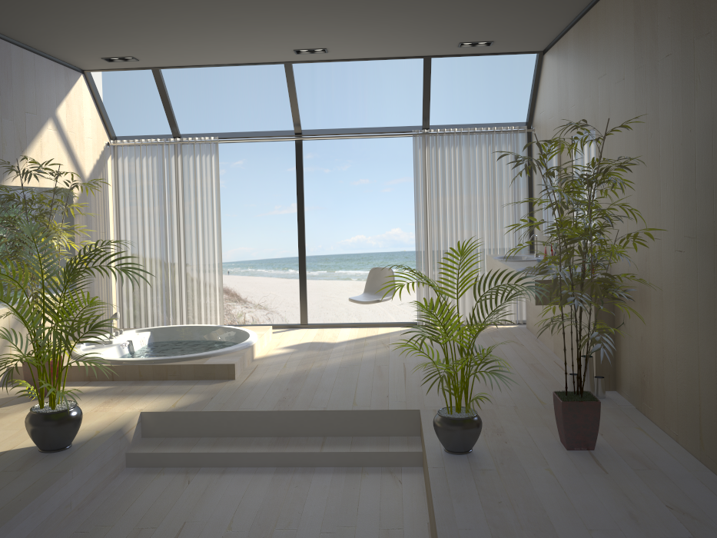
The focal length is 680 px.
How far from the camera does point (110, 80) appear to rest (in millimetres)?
15479

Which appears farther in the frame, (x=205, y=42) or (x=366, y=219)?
(x=366, y=219)

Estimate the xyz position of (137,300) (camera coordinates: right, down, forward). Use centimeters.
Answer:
(-242, 34, 744)

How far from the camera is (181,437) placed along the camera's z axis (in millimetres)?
4534

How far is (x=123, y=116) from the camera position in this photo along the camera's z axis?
1573 cm

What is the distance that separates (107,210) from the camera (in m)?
7.28

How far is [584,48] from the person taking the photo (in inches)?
202

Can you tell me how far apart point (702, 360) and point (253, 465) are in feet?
8.49

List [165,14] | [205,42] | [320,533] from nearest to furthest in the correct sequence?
[320,533]
[165,14]
[205,42]

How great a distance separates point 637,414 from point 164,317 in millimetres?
4972

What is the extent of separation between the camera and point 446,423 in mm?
3592

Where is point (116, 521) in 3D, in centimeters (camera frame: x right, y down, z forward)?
(-124, 129, 356)

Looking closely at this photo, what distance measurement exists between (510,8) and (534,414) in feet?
9.56

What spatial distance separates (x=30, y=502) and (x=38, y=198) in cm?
249

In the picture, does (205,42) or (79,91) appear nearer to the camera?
(205,42)

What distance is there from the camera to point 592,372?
14.8ft

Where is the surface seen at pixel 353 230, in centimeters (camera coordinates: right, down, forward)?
(-12, -99, 1763)

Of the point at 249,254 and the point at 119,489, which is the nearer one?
the point at 119,489

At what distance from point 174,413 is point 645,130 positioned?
3.43 m

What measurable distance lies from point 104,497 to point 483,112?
1475 cm

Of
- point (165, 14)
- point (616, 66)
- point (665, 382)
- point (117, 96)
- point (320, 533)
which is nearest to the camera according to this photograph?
point (320, 533)

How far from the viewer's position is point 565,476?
334 cm

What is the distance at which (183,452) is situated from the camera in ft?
14.0
